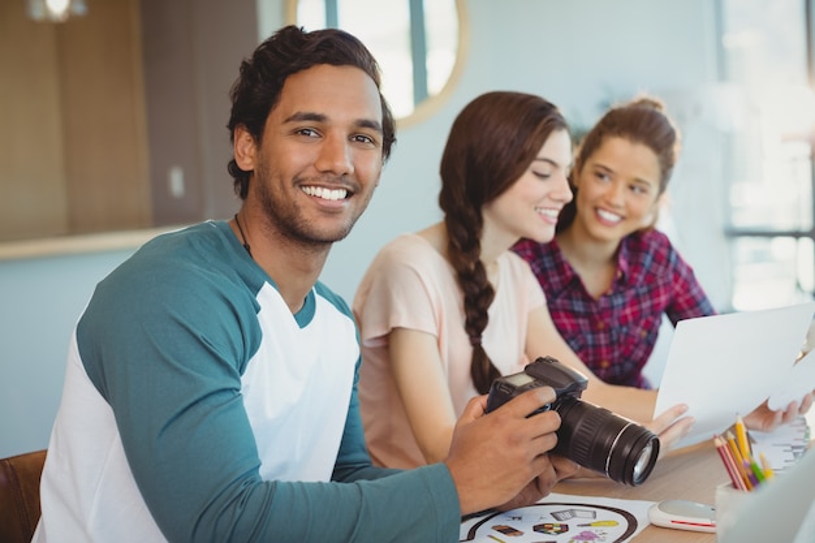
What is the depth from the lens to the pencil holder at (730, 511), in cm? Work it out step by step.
Opposite edges: (749, 492), (717, 542)
Real size across the view ≈ 6.3 cm
Size in pixels = sqrt((749 - 717)^2 + (542 - 492)^2) = 59 px
Focal length ≈ 990 px
Distance = focal length * real size / size in pixels = 990 * 6.3 / 59 = 105.7 cm
